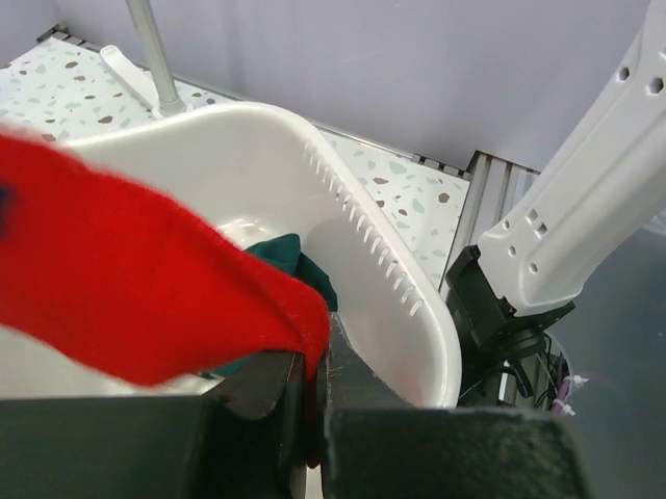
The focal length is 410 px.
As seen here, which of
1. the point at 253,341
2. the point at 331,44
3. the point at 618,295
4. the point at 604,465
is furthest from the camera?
the point at 331,44

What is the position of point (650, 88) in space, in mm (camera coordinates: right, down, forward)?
(135, -71, 173)

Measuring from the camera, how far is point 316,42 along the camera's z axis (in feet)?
1.808

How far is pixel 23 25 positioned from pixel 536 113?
79.6 cm

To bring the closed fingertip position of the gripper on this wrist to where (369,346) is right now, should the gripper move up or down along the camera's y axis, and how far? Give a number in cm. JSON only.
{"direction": "down", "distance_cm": 6.2}

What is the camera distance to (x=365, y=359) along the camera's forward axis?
1.259ft

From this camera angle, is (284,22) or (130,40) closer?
(284,22)

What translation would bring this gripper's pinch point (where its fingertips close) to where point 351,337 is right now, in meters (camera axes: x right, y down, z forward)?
(0.020, 0.059, 0.251)

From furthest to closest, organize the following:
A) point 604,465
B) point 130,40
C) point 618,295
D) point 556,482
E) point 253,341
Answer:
point 130,40 > point 618,295 > point 604,465 > point 253,341 > point 556,482

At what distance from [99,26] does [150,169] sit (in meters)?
0.477

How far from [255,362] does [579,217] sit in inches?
7.81

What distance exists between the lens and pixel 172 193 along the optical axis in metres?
0.417

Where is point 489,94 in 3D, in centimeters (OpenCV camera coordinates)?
(19.3, -20.4, 51.7)

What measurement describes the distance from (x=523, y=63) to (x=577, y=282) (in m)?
0.330

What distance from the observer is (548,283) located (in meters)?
0.253

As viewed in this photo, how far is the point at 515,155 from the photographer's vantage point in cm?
57.2

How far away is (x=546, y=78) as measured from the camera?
477 millimetres

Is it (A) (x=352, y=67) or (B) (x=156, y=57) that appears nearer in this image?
(B) (x=156, y=57)

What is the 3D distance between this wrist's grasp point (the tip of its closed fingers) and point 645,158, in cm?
16.4

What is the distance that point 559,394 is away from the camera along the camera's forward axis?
1.311ft

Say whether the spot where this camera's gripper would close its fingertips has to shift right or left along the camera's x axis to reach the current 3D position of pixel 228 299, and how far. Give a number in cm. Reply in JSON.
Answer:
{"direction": "left", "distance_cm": 2.4}

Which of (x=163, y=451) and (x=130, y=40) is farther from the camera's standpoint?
(x=130, y=40)

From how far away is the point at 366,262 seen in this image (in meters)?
0.336

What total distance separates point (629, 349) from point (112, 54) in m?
0.799

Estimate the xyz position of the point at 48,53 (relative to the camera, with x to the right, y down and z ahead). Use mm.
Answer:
(-461, -316, 635)

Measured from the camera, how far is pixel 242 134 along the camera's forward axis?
1.310 feet

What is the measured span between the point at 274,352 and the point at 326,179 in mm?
272
